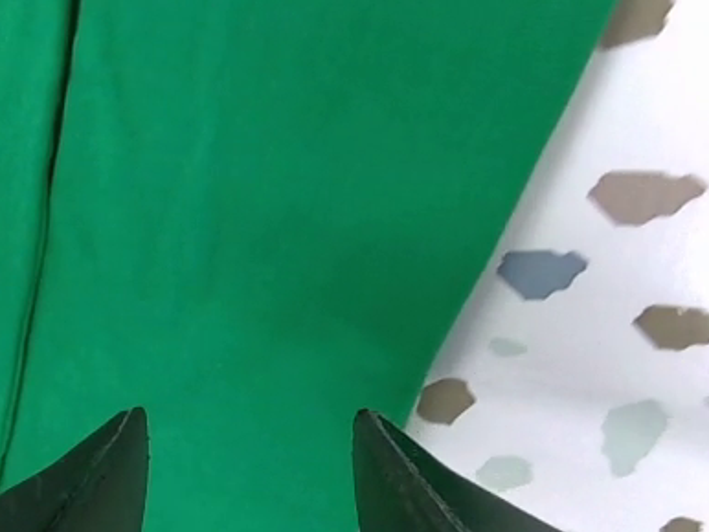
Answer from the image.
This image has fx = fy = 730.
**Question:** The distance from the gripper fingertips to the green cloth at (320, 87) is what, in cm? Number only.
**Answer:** 7.8

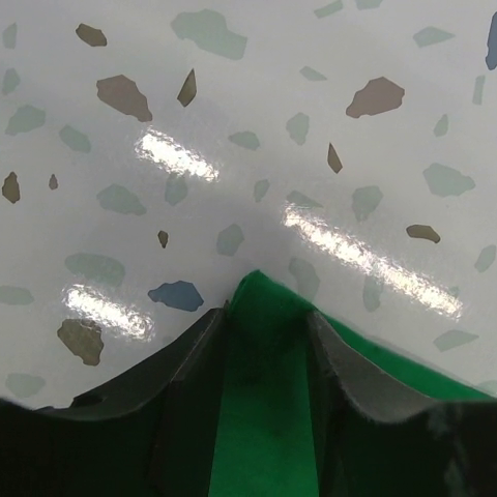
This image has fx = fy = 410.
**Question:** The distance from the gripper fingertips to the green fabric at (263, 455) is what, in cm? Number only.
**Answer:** 5.9

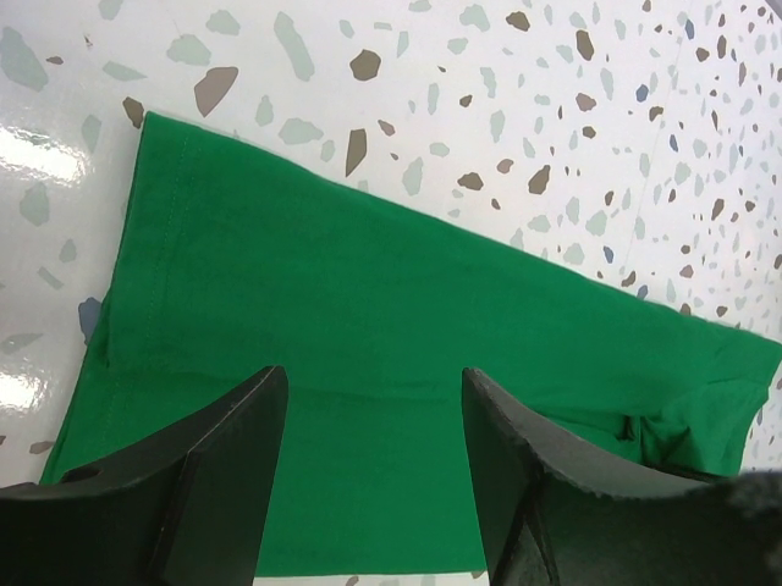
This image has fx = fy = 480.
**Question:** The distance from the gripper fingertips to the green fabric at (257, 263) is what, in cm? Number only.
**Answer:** 11.0

